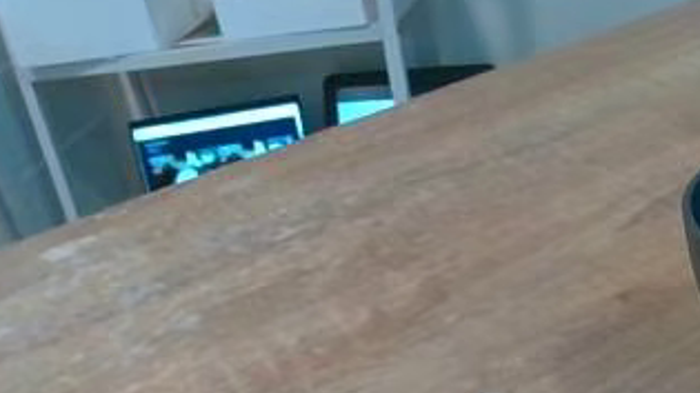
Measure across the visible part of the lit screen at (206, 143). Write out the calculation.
True size ~ 26.5 cm
Endpoints: (136, 157), (304, 126)
Apparent size = sqrt((304 - 136)**2 + (157 - 126)**2) = 171 px
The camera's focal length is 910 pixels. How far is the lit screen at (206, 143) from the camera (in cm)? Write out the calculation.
Depth = focal length * true size / apparent size = 910 * 26.5 / 171 = 141.0 cm
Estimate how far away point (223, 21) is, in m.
1.09
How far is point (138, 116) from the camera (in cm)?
144.3
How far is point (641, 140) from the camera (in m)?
0.46
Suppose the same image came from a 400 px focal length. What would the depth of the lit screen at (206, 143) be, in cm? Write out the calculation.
Depth = focal length * true size / apparent size = 400 * 26.5 / 171 = 62.0 cm
